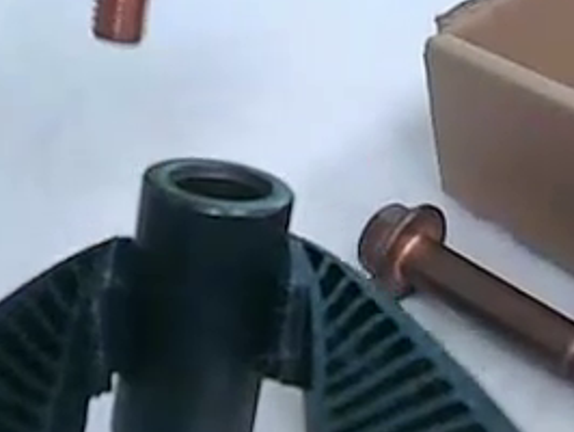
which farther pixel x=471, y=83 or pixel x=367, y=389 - Pixel x=471, y=83
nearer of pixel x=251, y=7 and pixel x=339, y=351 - Pixel x=339, y=351
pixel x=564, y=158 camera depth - 6.9 inches
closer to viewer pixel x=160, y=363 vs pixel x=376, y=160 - Pixel x=160, y=363
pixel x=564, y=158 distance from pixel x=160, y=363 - 3.5 inches
